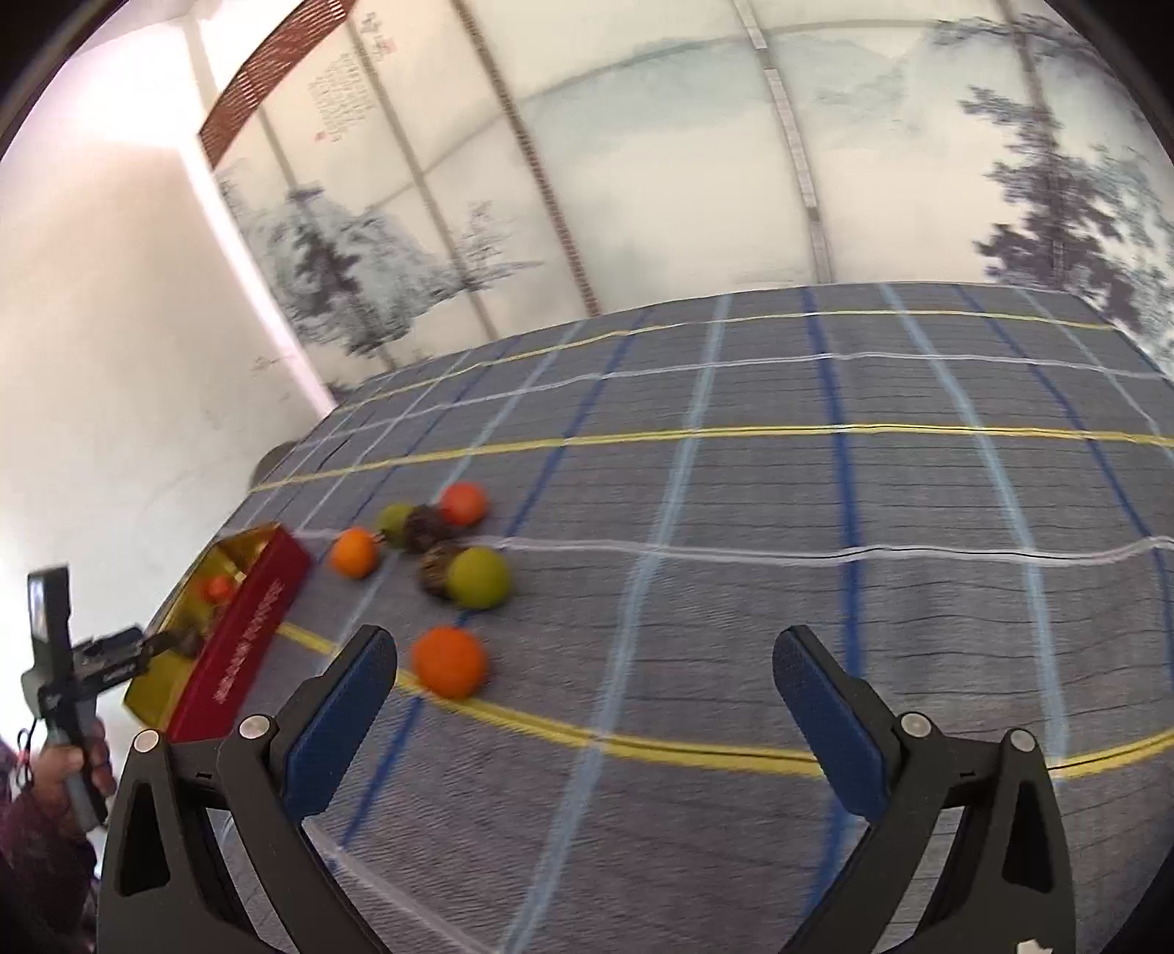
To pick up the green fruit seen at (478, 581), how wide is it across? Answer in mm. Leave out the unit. 36
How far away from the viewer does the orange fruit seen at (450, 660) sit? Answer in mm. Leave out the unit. 199
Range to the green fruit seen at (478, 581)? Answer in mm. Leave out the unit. 235
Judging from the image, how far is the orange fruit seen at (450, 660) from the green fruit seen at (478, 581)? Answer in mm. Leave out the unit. 49
